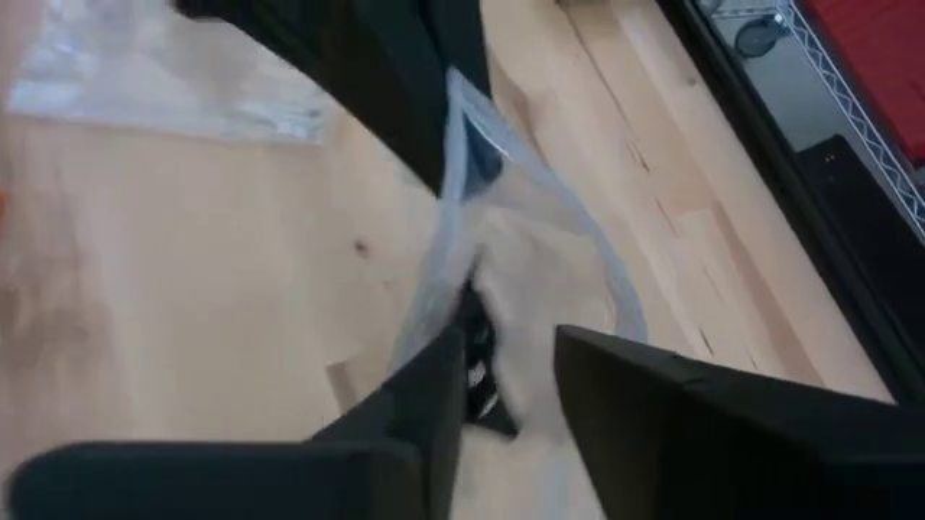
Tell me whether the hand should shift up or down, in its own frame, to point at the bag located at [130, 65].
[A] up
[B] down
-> A
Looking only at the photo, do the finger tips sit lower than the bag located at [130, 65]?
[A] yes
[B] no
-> A
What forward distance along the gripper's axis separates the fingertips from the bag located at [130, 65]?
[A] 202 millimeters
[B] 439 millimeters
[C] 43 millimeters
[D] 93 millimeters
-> A
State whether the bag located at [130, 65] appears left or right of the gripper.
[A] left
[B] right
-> A
